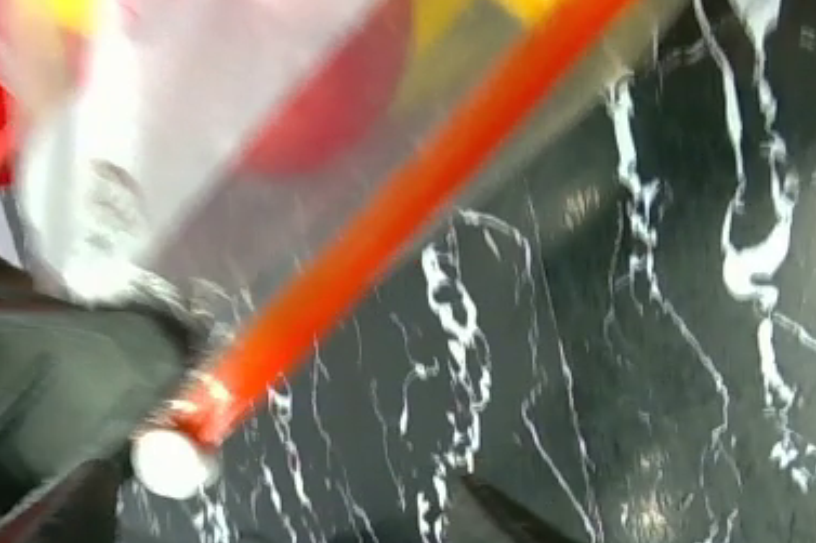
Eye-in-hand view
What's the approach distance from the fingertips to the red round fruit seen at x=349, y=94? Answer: Still 7.6 cm.
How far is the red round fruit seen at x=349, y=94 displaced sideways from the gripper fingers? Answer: Around 1.6 cm right.
